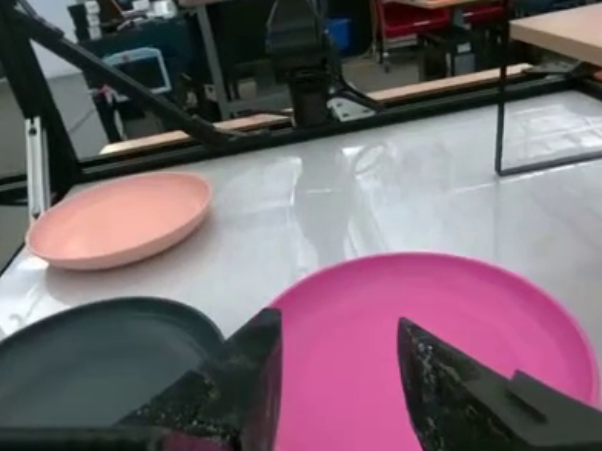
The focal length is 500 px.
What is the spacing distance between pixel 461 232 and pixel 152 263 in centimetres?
28.0

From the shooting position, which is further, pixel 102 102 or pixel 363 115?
pixel 102 102

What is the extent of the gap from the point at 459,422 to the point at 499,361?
24.1 centimetres

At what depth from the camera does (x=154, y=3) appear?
2.475 metres

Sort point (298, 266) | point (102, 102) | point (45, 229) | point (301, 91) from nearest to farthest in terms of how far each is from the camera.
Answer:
point (298, 266) < point (45, 229) < point (301, 91) < point (102, 102)

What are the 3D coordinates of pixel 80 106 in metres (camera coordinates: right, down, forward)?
(-1.629, -0.877, 3.643)

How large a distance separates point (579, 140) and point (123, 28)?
240.3cm

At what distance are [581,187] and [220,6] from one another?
2.569 m

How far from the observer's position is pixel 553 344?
0.287 m

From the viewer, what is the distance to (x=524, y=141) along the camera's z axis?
57.4 cm

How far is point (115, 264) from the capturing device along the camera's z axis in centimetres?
44.9

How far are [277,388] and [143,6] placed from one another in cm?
275.6

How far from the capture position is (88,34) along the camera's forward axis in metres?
2.484

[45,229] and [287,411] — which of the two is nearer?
[287,411]

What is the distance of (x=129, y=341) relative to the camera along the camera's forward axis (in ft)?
1.136

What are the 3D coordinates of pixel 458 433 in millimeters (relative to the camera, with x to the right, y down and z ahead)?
(24, 31, 75)

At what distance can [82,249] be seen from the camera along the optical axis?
499mm

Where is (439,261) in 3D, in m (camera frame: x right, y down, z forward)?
(0.097, 0.026, 0.354)

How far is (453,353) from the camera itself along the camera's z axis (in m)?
0.081

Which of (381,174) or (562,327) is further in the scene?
(381,174)

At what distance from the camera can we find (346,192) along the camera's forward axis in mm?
532

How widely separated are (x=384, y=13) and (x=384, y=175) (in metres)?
3.771

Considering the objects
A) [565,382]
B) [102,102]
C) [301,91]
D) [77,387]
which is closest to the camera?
[565,382]
